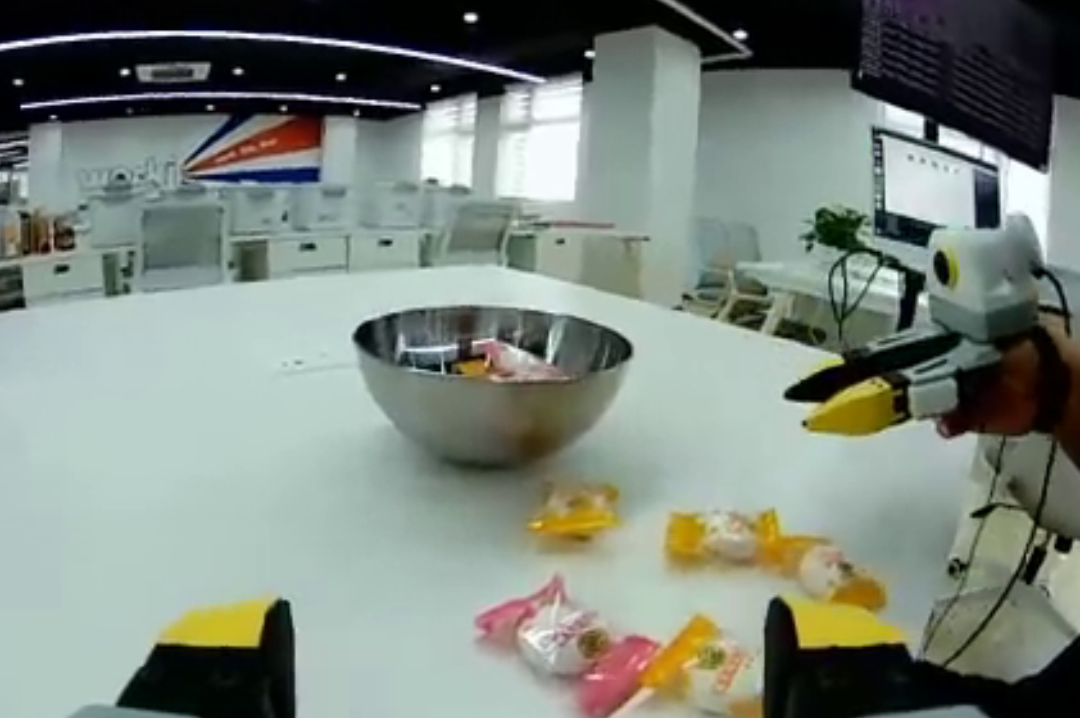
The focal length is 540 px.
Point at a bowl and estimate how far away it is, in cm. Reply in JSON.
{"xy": [475, 421], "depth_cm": 31.1}
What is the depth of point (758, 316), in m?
2.540
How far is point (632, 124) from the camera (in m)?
4.190
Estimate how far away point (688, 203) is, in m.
4.550
